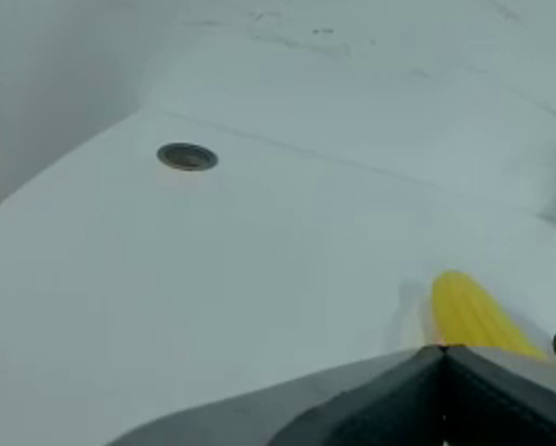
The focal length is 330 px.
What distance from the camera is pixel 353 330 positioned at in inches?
9.28

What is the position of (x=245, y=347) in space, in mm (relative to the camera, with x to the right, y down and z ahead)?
(-23, 77, 215)

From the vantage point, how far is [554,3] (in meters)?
0.32

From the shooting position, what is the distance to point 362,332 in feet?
0.77

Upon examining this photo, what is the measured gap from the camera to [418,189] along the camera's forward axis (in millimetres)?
484

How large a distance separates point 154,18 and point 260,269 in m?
0.40

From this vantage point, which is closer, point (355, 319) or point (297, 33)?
point (355, 319)

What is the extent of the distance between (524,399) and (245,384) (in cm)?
16.2

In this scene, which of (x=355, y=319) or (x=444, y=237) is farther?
(x=444, y=237)

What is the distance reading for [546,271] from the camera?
1.106 ft

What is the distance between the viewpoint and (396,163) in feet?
1.67

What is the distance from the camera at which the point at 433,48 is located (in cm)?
40.7

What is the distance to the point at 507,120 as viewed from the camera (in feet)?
1.44

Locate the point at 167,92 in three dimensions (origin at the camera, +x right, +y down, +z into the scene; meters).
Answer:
(-0.172, -0.185, 0.499)

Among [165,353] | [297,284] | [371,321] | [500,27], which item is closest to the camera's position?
[165,353]

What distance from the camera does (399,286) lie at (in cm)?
28.4

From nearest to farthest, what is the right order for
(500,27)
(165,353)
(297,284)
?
(165,353) → (297,284) → (500,27)

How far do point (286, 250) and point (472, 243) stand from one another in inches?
9.68

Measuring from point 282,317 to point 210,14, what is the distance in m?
0.41

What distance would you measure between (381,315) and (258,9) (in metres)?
0.42

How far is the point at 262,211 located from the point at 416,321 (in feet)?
0.62

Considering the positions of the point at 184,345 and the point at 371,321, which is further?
the point at 371,321

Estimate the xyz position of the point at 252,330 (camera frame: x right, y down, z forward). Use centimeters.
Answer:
(-1.9, 7.0, 22.8)
